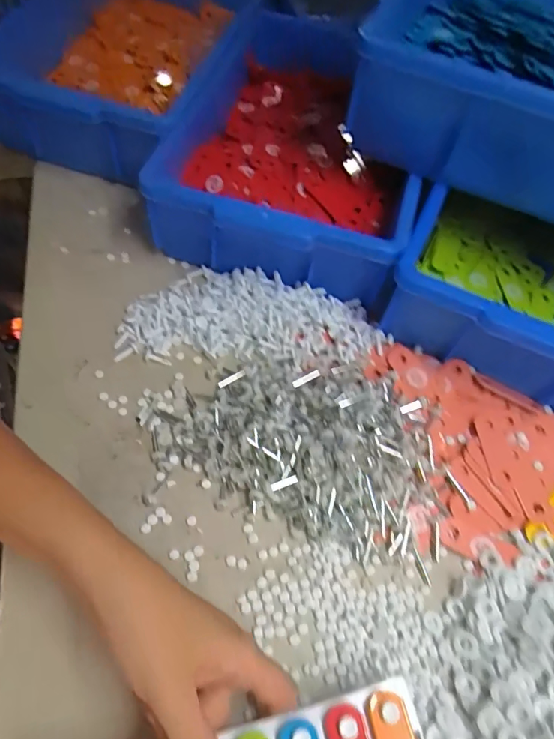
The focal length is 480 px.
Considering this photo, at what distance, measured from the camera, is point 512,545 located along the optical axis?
377 millimetres

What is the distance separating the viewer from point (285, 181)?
0.51m

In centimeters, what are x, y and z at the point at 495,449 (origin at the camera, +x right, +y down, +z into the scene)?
(18.3, 6.8, 40.9)

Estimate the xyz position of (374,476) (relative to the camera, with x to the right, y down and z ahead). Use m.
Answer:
(0.075, 0.083, 0.369)

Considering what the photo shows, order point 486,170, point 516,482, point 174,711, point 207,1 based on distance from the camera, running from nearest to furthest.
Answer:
1. point 174,711
2. point 516,482
3. point 486,170
4. point 207,1

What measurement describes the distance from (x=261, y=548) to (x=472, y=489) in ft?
0.58

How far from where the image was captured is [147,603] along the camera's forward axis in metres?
0.25

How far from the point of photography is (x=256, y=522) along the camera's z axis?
1.201ft

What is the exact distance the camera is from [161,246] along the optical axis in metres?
0.49

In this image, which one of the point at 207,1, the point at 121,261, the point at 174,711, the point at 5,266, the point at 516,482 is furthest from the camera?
the point at 5,266

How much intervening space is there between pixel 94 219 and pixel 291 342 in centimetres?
25.8

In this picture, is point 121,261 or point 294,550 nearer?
point 294,550

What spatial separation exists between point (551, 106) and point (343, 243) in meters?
0.17

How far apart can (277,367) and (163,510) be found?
0.539 ft

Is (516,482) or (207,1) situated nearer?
(516,482)

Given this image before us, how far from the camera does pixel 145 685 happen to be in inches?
9.49

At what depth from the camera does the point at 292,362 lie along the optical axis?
1.473 ft

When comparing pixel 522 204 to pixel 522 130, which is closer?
pixel 522 130

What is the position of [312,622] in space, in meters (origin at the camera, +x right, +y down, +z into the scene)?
(0.025, 0.180, 0.332)

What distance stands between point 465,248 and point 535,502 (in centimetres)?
27.3

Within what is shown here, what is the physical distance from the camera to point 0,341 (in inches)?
39.33

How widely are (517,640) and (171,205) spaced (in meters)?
0.43

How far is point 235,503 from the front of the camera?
0.37m
